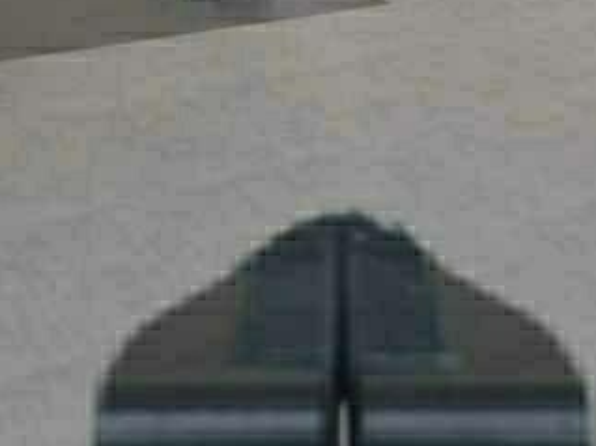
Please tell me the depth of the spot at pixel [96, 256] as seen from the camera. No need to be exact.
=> Close to 7 feet.
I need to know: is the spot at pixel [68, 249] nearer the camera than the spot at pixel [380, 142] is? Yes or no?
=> Yes
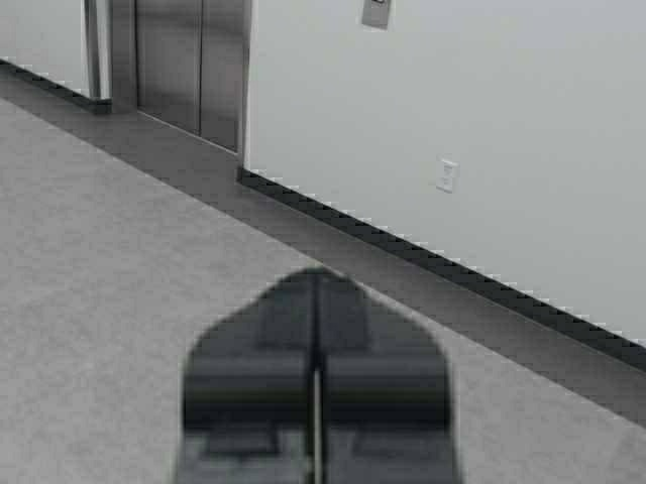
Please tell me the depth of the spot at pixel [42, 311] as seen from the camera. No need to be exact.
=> Close to 7 feet.
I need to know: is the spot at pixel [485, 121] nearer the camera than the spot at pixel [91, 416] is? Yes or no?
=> No
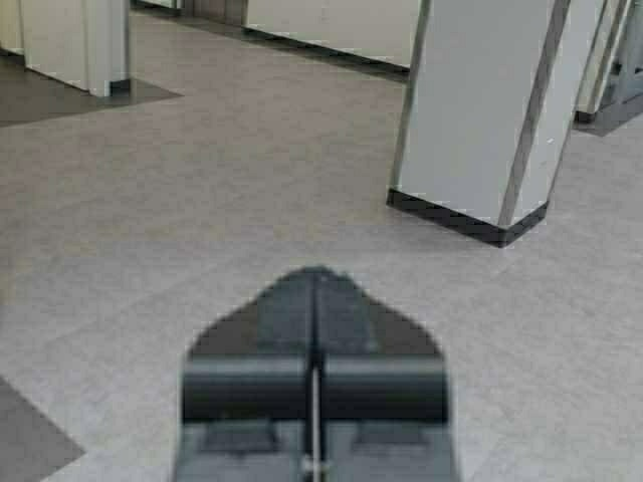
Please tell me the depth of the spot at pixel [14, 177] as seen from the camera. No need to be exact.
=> Close to 10 feet.
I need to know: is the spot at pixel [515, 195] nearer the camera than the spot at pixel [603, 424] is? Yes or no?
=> No
